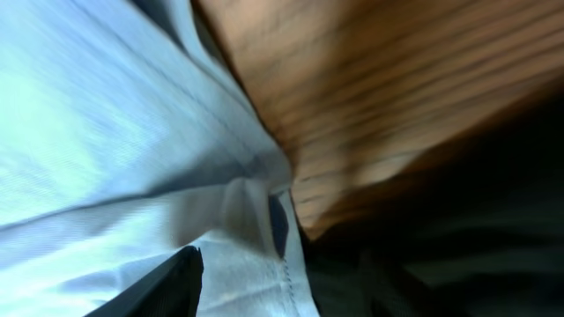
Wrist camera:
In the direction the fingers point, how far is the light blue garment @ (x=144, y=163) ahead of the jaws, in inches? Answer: 1.3 in
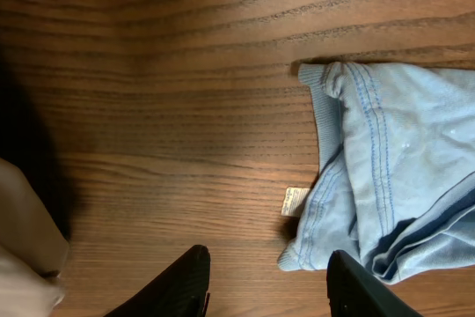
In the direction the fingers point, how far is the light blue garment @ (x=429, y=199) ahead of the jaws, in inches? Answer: 4.4 in
